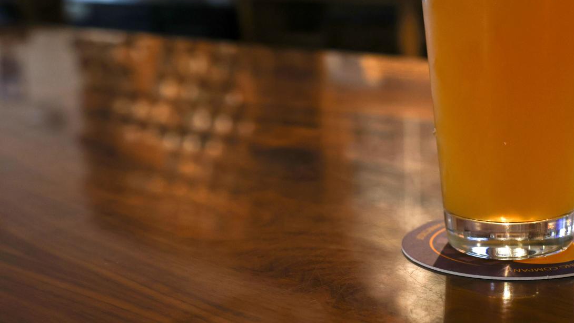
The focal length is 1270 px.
Is the gap between the camera and the round paper coaster at pixel (557, 264) smaller than 400 millimetres?
Answer:
No.
Is the gap between the camera and the beer glass base at pixel (508, 236) smaller than 400 millimetres?
Answer:
No.
Is the gap between the camera and point (496, 251) smaller than 800 millimetres?
Answer:
Yes.
Is the gap between the camera and the glass of beer at pixel (508, 52) smaller than 970 millimetres?
Answer:
Yes.
